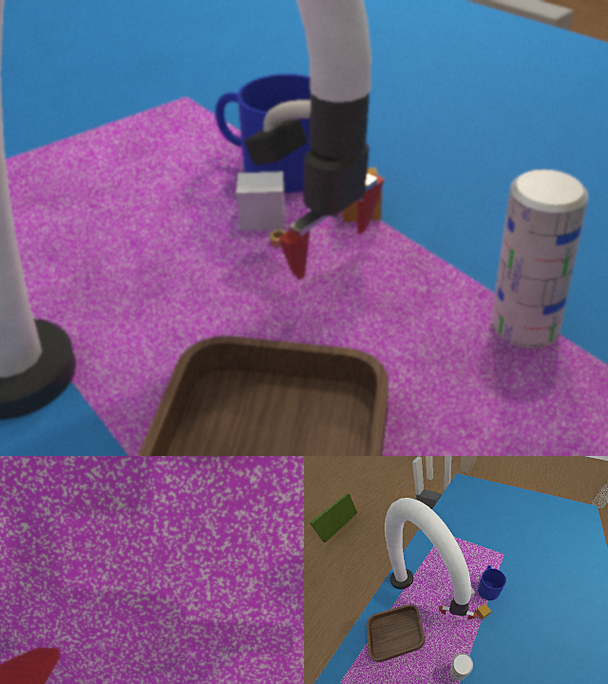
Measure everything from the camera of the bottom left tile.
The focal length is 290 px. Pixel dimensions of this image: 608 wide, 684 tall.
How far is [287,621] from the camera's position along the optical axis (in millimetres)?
102

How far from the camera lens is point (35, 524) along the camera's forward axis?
0.106m

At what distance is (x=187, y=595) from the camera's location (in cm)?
10.5

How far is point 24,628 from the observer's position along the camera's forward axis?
0.121 metres

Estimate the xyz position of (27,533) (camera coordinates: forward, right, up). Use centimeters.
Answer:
(10.8, -4.2, 1.2)

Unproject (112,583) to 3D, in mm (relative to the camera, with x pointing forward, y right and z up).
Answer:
(108, -14, -5)

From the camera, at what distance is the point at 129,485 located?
97 millimetres

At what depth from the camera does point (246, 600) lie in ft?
0.335

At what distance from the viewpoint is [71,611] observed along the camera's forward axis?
0.115 meters

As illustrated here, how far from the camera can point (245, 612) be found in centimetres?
10.4

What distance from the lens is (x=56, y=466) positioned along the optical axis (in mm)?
99
